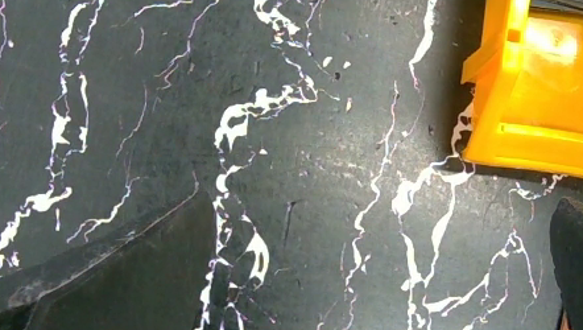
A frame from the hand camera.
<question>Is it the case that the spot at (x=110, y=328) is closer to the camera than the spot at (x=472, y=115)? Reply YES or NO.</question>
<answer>YES</answer>
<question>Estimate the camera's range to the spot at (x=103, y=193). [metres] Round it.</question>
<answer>0.33 m</answer>
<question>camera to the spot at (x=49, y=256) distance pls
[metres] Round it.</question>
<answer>0.32 m</answer>
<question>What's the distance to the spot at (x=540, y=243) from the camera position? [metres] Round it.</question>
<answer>0.33 m</answer>
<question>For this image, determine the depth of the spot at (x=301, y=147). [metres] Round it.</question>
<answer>0.33 m</answer>
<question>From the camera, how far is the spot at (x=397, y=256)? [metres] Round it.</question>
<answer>0.33 m</answer>
